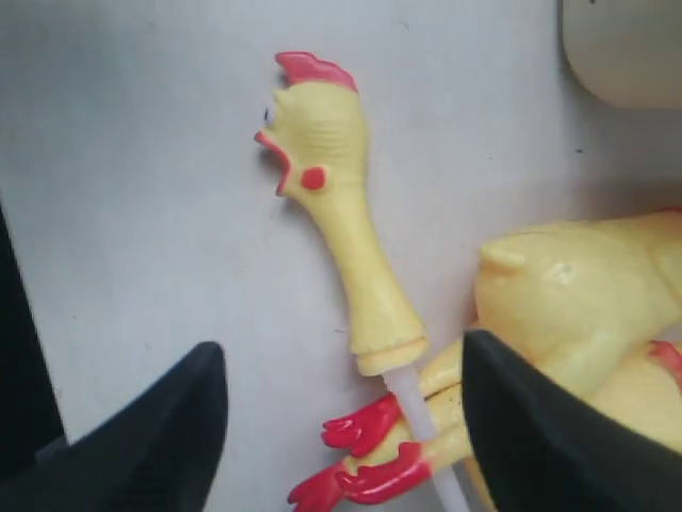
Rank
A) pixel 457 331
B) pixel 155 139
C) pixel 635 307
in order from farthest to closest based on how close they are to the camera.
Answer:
1. pixel 457 331
2. pixel 155 139
3. pixel 635 307

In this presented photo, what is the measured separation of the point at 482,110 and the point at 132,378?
24.5cm

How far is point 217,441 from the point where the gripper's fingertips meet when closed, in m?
0.03

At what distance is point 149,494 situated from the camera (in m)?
0.08

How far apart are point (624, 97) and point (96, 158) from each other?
0.28m

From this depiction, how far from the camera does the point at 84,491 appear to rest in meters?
0.07

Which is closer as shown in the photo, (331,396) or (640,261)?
(640,261)

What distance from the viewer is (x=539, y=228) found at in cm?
26.5

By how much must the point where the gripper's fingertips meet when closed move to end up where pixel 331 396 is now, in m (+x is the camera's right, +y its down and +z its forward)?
(-0.006, 0.062, 0.189)

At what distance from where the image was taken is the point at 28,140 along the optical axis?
26.5 cm

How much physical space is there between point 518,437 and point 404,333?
15.8 cm

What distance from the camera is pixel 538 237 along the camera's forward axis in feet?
0.83

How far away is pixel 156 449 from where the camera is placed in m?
0.08

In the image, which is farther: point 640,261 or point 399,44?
point 399,44

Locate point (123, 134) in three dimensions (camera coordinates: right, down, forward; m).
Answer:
(-0.111, -0.050, 0.271)

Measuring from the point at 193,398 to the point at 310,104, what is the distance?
0.589ft

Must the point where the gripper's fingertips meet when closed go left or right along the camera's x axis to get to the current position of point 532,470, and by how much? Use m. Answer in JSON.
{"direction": "right", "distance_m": 0.029}

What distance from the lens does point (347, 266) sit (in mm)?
256

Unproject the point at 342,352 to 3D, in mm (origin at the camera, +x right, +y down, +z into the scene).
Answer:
(2, 69, 306)

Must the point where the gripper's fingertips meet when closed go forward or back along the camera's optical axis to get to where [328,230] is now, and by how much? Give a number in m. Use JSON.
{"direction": "forward", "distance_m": 0.140}

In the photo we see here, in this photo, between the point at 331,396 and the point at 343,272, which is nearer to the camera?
the point at 343,272

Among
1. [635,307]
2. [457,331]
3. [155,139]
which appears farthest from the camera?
[457,331]

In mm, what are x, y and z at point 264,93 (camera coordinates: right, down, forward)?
(-39, -74, 278)

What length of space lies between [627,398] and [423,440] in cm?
11.1

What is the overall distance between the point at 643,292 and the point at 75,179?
10.99 inches

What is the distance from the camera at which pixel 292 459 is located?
1.022 ft

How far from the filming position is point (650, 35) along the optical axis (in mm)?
236
